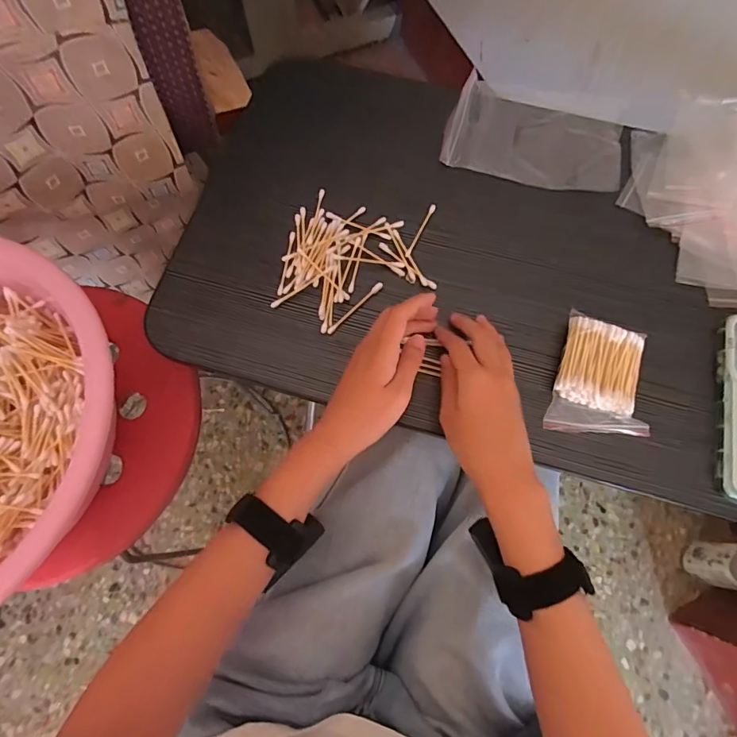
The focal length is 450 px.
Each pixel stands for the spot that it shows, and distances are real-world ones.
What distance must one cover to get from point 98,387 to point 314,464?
181 millimetres

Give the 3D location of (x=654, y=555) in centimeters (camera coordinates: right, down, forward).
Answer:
(51.6, 33.8, 81.7)

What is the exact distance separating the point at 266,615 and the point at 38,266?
36.7cm

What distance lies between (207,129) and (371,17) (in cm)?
87.8

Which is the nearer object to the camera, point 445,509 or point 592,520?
point 445,509

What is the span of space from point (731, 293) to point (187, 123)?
2.035ft

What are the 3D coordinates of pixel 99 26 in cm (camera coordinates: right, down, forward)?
(-25.0, -31.8, 42.1)

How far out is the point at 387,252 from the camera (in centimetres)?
44.2

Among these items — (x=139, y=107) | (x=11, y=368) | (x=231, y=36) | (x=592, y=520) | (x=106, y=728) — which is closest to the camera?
(x=106, y=728)

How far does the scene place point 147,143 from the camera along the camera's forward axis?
53.1 cm

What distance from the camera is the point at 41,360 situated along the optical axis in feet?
1.32

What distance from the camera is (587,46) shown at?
69.7cm

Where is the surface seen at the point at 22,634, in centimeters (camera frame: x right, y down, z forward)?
(-59.2, 45.6, 77.4)

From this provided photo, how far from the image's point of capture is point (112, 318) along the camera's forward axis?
19.68 inches

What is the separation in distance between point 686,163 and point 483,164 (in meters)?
0.20

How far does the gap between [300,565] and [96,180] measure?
1.655 feet

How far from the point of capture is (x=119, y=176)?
0.55 meters

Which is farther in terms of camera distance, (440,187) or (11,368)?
(440,187)

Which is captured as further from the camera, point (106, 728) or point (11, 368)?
point (11, 368)

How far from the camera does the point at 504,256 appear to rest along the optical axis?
45.1cm

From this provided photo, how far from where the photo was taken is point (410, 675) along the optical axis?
40.7 cm

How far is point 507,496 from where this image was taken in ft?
1.05

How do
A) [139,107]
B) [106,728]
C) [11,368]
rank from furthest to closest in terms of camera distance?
[139,107] → [11,368] → [106,728]
